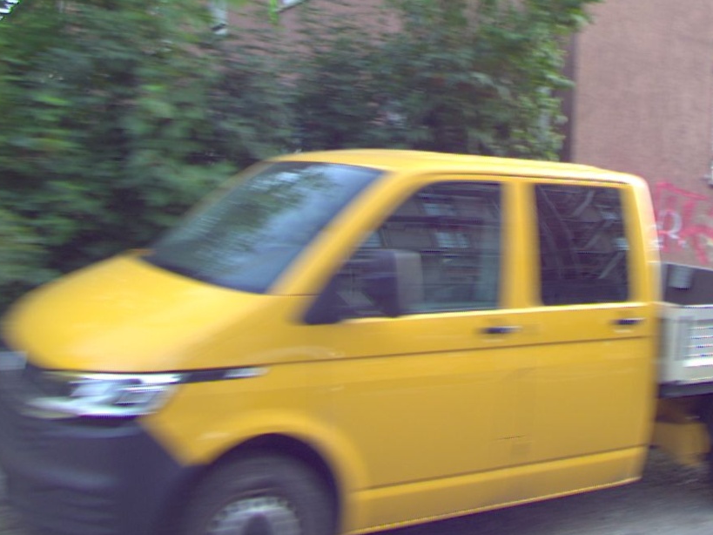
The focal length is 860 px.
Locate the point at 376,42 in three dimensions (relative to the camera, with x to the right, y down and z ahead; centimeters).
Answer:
(16, -173, 685)

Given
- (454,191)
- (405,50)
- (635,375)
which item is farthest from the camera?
(405,50)

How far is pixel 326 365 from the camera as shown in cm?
354

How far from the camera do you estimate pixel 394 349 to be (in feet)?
12.1

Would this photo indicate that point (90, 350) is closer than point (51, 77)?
Yes

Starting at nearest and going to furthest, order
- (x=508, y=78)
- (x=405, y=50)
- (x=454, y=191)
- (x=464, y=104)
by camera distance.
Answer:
1. (x=454, y=191)
2. (x=464, y=104)
3. (x=405, y=50)
4. (x=508, y=78)

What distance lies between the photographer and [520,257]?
4.14 m

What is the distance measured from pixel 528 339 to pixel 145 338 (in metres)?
1.84

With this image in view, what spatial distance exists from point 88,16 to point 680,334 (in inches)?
175

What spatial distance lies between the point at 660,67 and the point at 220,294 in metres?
6.87

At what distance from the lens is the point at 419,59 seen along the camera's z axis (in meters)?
6.63

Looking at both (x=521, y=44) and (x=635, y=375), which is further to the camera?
(x=521, y=44)

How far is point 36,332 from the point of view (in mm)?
3531

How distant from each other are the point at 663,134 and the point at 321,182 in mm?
6149

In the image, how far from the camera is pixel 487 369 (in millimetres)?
3978

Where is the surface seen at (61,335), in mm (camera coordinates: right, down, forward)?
(-1169, 261, 3421)

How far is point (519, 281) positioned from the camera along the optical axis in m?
4.12

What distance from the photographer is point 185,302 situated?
3406 millimetres

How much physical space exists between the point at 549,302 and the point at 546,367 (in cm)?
30

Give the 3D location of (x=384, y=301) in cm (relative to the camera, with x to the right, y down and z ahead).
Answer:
(12, 13, 354)

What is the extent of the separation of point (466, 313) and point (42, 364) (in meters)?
1.83

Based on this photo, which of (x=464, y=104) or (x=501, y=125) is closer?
(x=464, y=104)

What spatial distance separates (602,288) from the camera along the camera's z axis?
4407 mm
